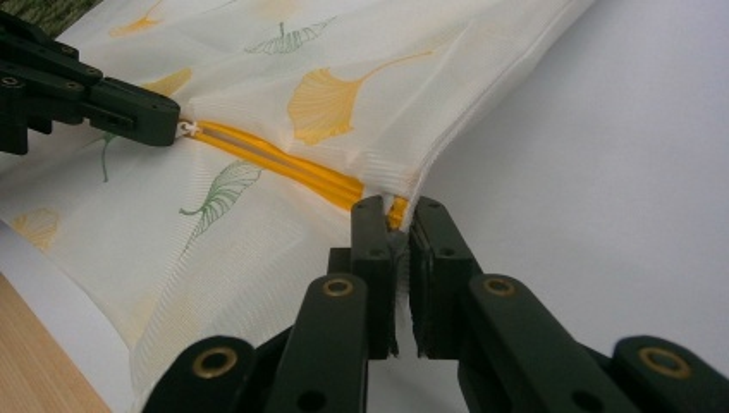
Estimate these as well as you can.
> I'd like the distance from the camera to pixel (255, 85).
I'd estimate 21.3 cm.
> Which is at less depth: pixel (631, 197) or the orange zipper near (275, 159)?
Going with pixel (631, 197).
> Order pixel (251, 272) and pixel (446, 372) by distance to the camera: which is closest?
Pixel (446, 372) is in front.
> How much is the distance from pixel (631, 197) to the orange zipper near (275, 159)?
14.8 cm or so.
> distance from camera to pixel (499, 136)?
Depth: 15.7 cm.
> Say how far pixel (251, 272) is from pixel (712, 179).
My estimate is 17.1 cm.
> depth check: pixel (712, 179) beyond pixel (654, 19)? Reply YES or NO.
NO
